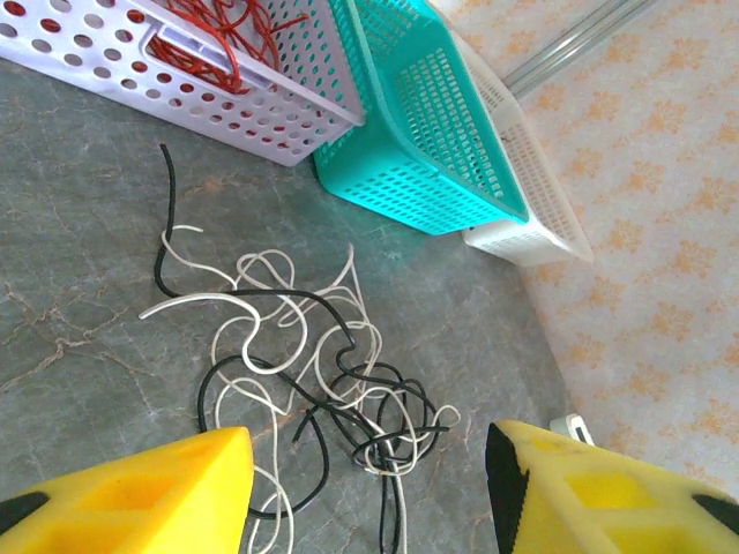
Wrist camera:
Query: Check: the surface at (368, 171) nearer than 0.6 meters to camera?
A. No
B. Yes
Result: B. Yes
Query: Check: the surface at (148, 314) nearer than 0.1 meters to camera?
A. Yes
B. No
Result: B. No
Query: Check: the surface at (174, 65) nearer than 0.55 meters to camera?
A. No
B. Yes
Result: B. Yes
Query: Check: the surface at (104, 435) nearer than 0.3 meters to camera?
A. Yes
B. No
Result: A. Yes
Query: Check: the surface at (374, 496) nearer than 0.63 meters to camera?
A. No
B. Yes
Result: B. Yes
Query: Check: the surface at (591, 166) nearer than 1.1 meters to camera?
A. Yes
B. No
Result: A. Yes
